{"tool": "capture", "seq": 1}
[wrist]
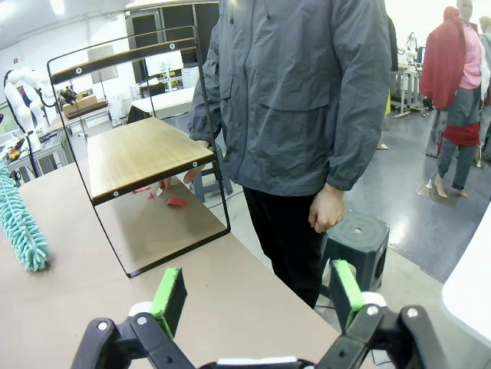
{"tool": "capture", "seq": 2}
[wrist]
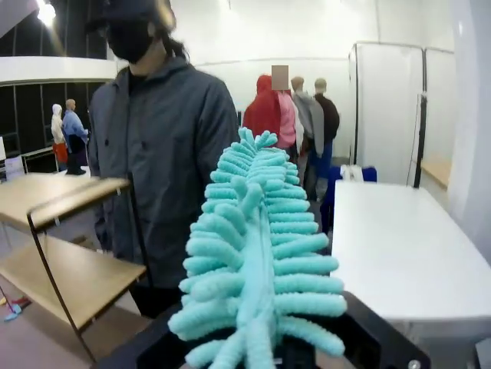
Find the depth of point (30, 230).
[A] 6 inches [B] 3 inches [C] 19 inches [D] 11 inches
[D]
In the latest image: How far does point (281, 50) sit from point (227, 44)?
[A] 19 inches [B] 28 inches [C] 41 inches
[C]
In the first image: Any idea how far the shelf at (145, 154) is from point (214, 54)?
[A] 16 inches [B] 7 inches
[A]
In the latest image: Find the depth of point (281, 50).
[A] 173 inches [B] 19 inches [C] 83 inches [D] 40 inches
[A]
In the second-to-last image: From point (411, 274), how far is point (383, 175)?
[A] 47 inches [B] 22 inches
[A]
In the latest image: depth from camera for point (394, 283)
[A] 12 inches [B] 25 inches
[B]
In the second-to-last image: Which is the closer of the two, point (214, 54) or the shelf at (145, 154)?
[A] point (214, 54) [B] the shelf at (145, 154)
[B]
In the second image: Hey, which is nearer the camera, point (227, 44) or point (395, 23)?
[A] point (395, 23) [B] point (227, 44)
[A]
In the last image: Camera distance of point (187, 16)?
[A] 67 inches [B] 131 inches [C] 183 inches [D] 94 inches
[C]
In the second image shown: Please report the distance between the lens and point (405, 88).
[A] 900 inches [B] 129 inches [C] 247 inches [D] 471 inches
[B]
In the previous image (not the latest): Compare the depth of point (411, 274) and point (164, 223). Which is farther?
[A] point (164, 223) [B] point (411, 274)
[B]
